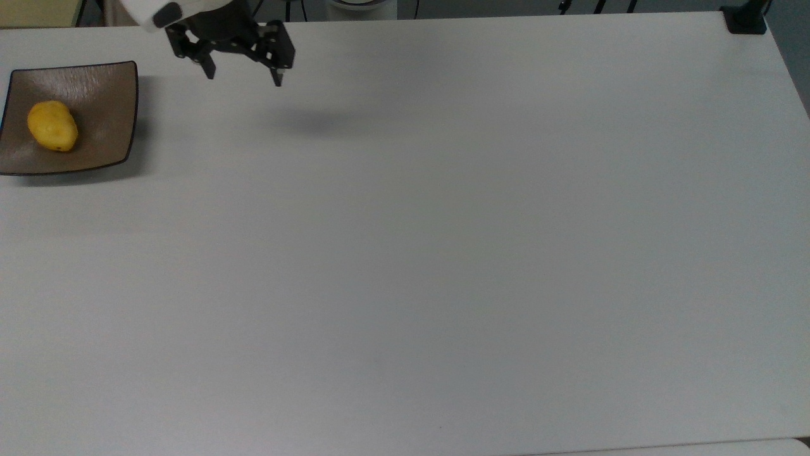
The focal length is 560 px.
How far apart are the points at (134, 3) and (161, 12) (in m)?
0.03
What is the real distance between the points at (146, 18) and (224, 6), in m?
0.09
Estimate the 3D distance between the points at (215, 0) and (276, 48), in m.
0.11
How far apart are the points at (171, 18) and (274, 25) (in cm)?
12.8
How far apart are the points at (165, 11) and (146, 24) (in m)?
0.02
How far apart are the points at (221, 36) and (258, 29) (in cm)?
5.1
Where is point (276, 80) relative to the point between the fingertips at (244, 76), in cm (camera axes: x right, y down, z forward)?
4.7, 1.0, -1.7
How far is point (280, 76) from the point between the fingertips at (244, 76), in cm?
5.7
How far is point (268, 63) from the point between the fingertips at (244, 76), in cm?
6.9
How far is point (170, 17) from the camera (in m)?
0.59
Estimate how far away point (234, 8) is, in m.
0.63
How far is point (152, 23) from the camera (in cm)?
57.8
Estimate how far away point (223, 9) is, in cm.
61.7
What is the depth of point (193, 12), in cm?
61.4
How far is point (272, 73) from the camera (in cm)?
74.2
